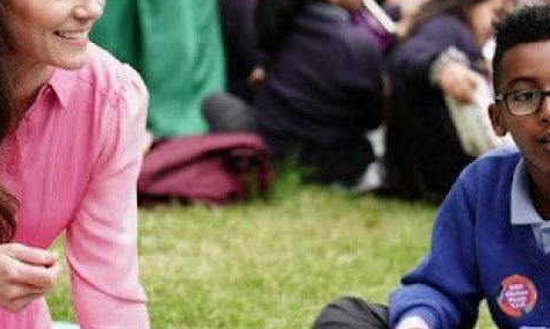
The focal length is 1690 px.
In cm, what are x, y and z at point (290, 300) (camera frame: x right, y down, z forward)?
(4, 38, 471)

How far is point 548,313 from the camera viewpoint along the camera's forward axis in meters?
3.36

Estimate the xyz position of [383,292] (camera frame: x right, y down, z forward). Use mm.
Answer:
(306, 363, 4773)

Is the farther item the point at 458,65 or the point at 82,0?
the point at 458,65

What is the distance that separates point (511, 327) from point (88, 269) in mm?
885

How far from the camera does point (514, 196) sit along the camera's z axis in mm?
3367

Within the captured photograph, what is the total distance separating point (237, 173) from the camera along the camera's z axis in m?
5.91

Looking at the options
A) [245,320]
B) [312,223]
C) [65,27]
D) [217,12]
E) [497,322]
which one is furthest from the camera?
[217,12]

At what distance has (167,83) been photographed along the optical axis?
621cm

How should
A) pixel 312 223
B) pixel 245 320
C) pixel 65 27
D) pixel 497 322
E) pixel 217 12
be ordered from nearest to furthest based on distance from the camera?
pixel 65 27
pixel 497 322
pixel 245 320
pixel 312 223
pixel 217 12

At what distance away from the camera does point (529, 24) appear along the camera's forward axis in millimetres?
3407

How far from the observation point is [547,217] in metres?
3.35

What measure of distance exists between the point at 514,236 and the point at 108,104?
0.90m

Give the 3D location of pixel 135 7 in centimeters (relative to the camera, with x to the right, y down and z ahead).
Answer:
(-51, -57, 616)

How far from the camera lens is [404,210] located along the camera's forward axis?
5924mm

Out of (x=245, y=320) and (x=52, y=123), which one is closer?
(x=52, y=123)

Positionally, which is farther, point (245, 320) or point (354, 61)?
point (354, 61)

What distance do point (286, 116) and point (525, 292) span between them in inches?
120

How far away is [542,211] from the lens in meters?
3.36

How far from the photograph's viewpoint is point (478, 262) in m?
3.44

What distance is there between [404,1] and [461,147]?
54.5 inches

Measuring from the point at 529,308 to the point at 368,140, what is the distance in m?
3.08

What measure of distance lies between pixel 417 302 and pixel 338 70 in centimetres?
296
